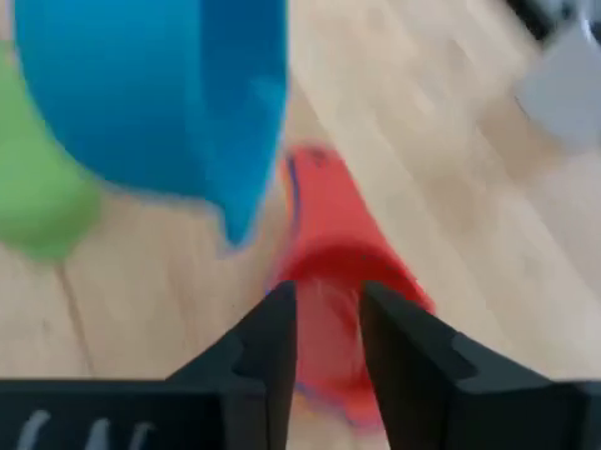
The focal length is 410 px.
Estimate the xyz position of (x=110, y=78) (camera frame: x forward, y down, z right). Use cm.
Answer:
(6.4, -2.4, -3.0)

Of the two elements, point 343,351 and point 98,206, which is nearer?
point 343,351

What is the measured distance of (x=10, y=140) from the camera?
0.642 feet

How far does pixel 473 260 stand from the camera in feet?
0.93

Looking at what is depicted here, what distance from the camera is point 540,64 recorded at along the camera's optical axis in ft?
1.19

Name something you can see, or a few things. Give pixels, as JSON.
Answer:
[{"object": "blue bowl", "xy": [155, 93]}]

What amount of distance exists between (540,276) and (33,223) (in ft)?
1.05

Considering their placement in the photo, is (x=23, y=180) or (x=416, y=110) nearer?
(x=23, y=180)

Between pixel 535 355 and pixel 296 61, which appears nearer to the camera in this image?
pixel 535 355

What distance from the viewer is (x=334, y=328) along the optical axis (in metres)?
0.19

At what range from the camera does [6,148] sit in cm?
19.2

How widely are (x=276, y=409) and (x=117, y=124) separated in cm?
5.6

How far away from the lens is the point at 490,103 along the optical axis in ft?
1.20

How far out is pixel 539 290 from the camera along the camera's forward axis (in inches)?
11.43

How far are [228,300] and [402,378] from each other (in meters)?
0.16

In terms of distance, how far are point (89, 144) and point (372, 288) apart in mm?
69

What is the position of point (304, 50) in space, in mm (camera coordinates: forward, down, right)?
(324, -140, 3)

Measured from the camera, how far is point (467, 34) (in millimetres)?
404
